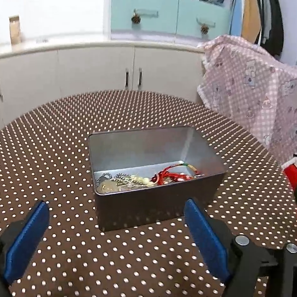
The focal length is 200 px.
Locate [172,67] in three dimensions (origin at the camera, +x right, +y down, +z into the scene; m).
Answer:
(0.137, -0.431, 0.995)

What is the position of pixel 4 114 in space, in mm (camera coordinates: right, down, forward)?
(-783, -191, 866)

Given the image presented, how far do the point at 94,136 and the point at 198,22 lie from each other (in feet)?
3.545

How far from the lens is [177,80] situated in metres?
1.051

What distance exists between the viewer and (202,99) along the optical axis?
112.0 cm

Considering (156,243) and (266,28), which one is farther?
(266,28)

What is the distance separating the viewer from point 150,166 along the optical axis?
0.950 feet

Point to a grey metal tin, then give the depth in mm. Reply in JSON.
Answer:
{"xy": [157, 203], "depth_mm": 193}

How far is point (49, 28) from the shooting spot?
1028 millimetres

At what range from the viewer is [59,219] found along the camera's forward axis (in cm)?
19.9

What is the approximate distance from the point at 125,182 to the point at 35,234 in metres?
0.171

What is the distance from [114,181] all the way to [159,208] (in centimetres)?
7.8

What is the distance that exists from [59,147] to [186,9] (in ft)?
3.432

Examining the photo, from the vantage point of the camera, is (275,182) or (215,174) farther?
(275,182)

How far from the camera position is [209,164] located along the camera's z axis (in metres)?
0.237

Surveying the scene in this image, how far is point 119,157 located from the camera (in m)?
0.262

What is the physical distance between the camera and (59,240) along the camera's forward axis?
17.9cm

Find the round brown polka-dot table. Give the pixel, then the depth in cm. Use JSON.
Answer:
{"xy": [58, 155], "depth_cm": 28.2}
